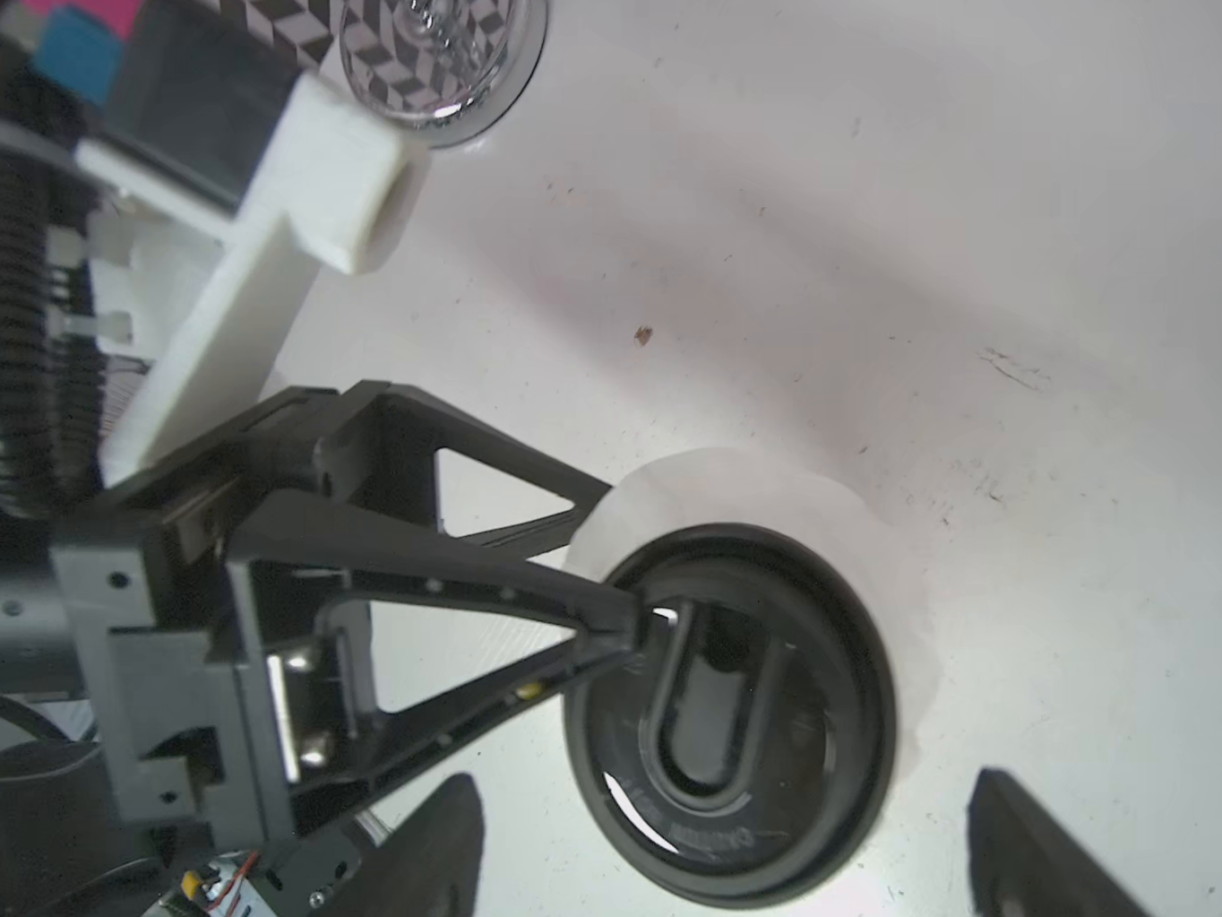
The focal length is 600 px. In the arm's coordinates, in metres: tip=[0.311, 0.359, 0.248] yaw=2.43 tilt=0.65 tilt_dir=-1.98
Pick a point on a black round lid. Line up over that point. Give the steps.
Black round lid: at (730, 712)
Spot straight below the gripper: (725, 709)
Offset right in the picture ≈ 0.001 m
Offset up in the picture ≈ -0.001 m
Picture right, in the arm's axes = (cos(yaw), sin(yaw)) = (cos(2.43), sin(2.43)) = (-0.757, 0.653)
Picture up, in the arm's axes = (-sin(yaw), cos(yaw)) = (-0.653, -0.757)
Move = offset right * picture right + offset up * picture up = 0.001 * (-0.757, 0.653) + (-0.001) * (-0.653, -0.757) = (0.000, 0.001) m
Target = tip + move = (0.311, 0.359) + (0.000, 0.001) = (0.311, 0.360) m
Length of the move = sqrt(0.000^2 + 0.001^2) = 0.001 m
Lined up to begin with (within 0.02 m)? 0.001 < 0.02, so yes
